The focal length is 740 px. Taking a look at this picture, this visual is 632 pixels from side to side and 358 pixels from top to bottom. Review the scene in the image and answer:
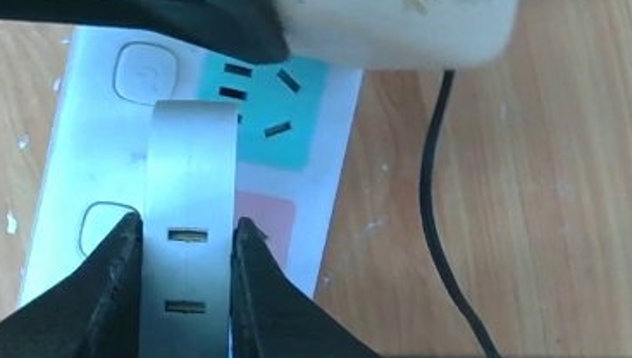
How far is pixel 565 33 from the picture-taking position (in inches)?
9.49

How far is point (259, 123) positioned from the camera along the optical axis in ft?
0.664

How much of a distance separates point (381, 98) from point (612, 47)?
0.074 meters

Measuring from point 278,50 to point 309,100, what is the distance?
0.197ft

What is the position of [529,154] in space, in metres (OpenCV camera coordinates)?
(0.066, -0.008, 0.243)

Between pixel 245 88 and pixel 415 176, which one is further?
pixel 415 176

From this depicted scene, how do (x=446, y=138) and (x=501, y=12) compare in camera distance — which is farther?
(x=446, y=138)

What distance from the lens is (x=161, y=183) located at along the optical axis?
131mm

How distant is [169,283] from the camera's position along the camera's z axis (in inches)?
4.13

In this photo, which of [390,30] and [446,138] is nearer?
[390,30]

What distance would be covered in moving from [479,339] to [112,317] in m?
0.177

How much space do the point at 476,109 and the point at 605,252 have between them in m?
0.061

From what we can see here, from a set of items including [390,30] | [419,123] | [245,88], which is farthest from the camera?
[419,123]

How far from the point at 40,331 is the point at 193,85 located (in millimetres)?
115

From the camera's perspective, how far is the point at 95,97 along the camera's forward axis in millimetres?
187

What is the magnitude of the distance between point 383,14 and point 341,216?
10.6cm

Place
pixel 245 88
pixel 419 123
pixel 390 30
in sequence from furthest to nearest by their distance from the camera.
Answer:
pixel 419 123, pixel 245 88, pixel 390 30

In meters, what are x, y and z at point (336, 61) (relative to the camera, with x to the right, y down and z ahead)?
(0.004, -0.027, 0.170)

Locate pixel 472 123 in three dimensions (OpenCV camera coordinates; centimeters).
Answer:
(4.8, -1.8, 24.0)

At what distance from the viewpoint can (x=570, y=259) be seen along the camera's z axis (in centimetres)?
24.7

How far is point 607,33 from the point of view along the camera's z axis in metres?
0.243

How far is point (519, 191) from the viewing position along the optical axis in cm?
24.4

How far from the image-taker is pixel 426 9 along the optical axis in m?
0.144
